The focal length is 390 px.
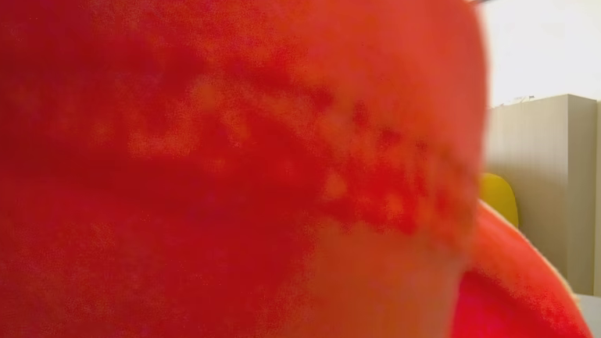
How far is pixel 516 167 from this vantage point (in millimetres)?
1120

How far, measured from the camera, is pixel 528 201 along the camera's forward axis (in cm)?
108.8

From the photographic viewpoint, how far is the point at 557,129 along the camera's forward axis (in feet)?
3.397

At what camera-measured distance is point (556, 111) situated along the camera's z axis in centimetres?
103.9

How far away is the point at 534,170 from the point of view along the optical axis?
1.078 m
